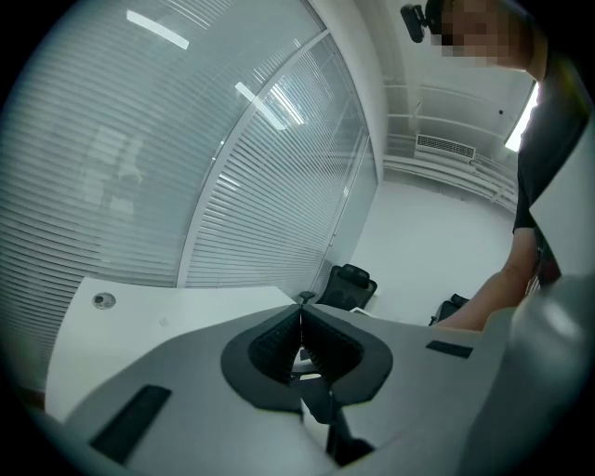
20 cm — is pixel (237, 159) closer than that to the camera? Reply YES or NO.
NO

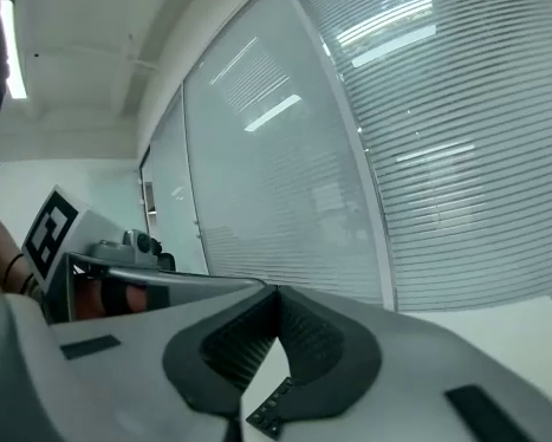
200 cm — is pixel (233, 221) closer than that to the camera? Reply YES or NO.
YES

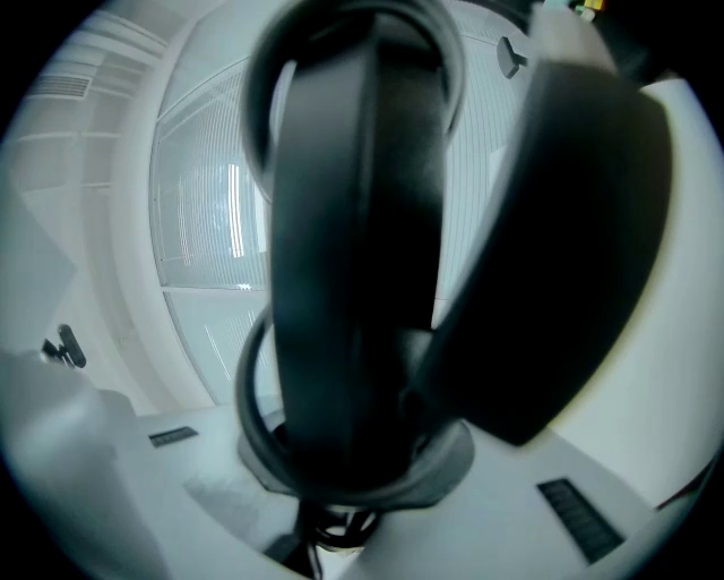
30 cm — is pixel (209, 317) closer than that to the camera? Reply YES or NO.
NO

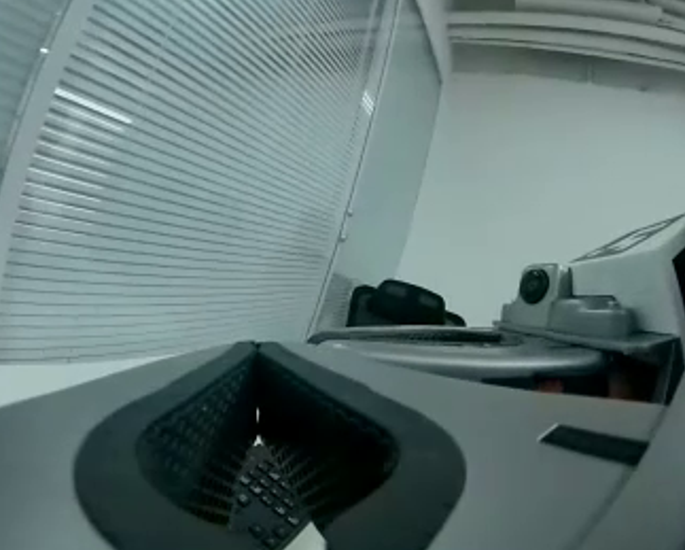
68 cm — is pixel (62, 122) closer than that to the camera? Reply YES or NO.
YES

